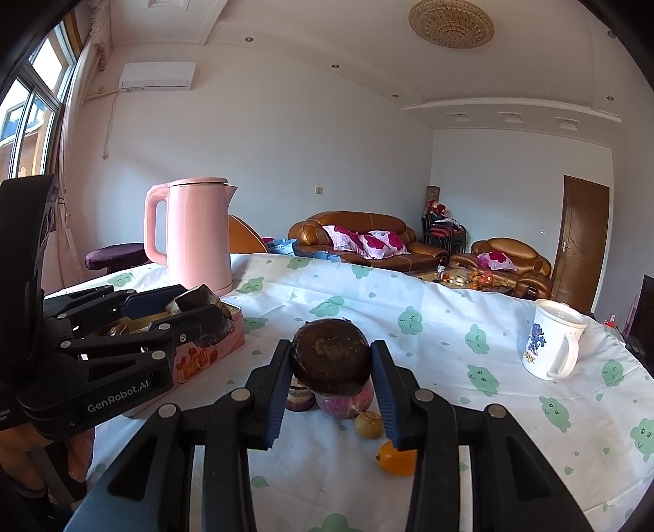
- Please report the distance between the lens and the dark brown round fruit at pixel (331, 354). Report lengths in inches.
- 4.2 in from the camera.
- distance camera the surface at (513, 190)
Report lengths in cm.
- It's 307.4 cm away.
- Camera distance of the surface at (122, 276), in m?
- Roughly 0.425 m from the viewpoint.
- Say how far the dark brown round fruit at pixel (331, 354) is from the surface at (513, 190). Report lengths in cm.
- Looks like 446.7 cm.
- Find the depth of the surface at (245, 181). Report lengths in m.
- Maybe 2.407 m.
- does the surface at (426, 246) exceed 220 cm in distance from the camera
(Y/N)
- Y
